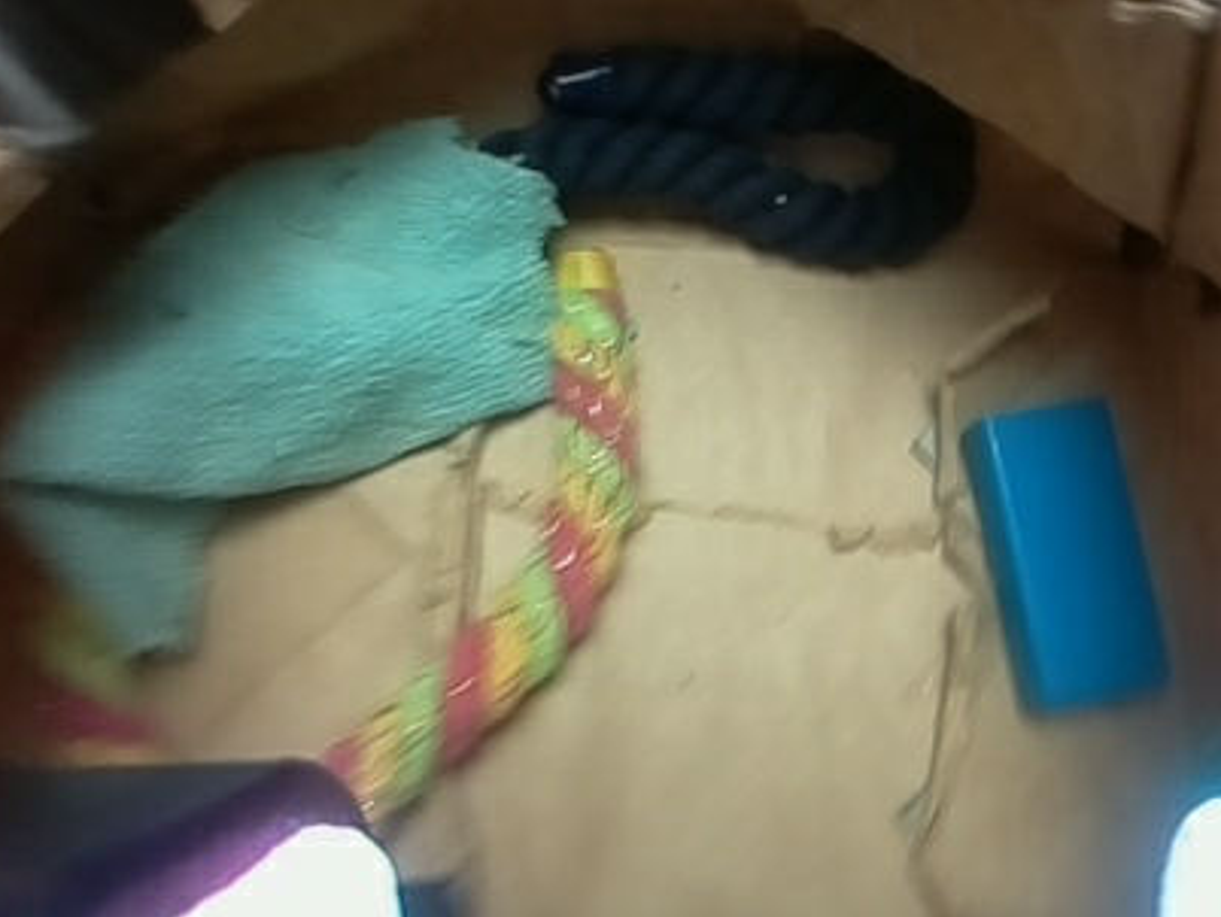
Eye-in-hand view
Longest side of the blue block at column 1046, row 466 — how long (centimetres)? That's around 6.3 centimetres.
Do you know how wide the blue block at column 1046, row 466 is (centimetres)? It's about 3.2 centimetres across.
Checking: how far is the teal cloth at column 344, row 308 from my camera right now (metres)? Roughly 0.197 metres from the viewpoint.
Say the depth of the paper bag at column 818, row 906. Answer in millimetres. Approximately 206 millimetres.
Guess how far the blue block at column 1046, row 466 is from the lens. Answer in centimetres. About 21.4 centimetres.
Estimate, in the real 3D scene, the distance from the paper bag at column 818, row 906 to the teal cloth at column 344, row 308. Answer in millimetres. It's about 155 millimetres.
